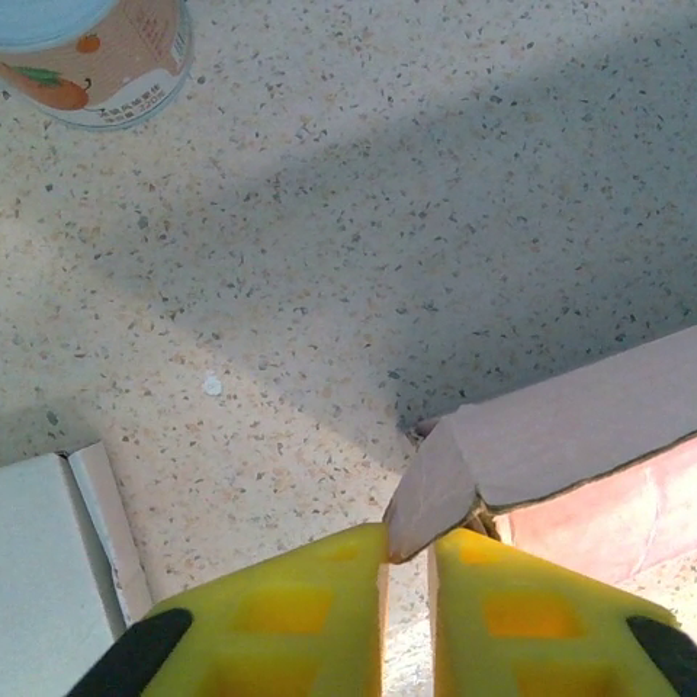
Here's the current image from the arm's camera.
- Want the box near column 41, row 581 closer to the image centre? Push it from which side, left or right?
- left
- Suppose the picture is rotated 270 degrees counterclockwise. Is the can near column 99, row 64 then in the bottom or top half?
- top
